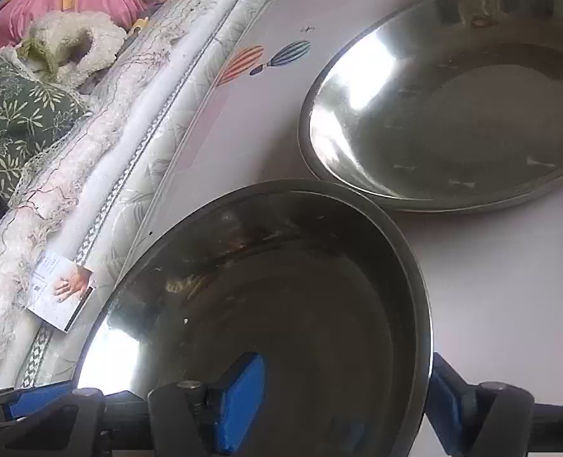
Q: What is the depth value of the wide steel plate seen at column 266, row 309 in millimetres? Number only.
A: 190
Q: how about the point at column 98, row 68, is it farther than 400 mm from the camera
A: Yes
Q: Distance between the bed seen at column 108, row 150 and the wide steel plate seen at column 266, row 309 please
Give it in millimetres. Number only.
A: 362
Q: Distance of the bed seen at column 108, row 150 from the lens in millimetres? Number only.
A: 482
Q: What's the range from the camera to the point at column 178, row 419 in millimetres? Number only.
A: 79
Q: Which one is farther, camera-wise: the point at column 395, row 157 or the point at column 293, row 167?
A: point at column 293, row 167
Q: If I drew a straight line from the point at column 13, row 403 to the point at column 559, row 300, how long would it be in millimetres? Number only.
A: 252
